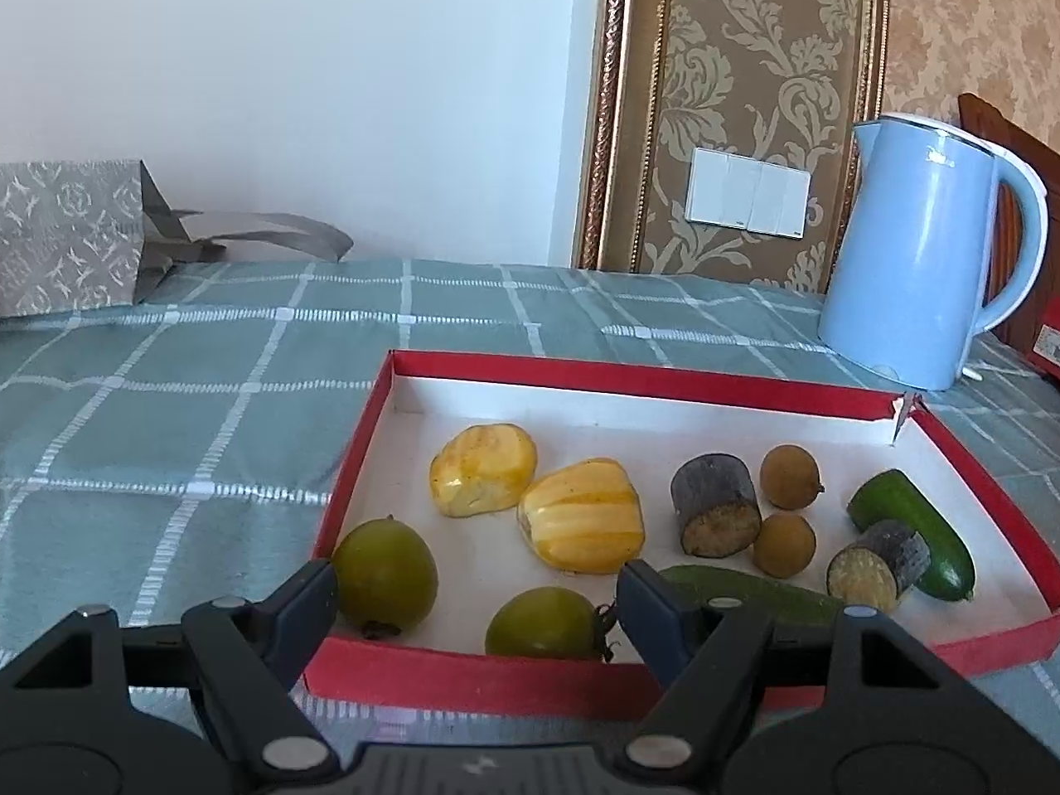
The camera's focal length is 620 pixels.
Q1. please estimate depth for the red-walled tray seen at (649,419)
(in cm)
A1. 32.1cm

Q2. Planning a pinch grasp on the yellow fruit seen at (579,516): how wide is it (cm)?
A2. 4.5cm

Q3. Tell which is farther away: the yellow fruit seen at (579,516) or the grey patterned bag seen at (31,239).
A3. the grey patterned bag

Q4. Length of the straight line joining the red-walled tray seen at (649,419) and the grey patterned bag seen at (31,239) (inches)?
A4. 18.8in

